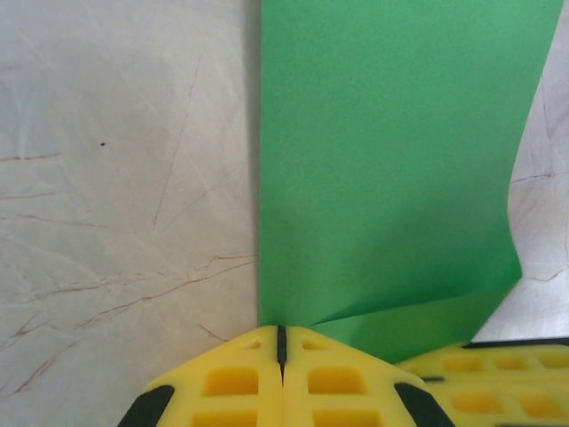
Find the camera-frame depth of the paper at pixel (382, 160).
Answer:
The paper at pixel (382, 160) sits about 9.4 cm away.
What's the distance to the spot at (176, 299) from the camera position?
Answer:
Looks like 7.8 cm.
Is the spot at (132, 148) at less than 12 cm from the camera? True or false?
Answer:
True
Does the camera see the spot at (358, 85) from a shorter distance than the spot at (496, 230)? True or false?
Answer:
True
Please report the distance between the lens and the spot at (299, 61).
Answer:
The depth is 7.6 cm.
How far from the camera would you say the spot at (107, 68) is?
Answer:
The spot at (107, 68) sits about 6.1 cm away.
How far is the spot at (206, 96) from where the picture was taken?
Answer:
Its depth is about 7.0 cm.
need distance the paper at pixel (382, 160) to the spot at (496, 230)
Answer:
It's about 6.5 cm.
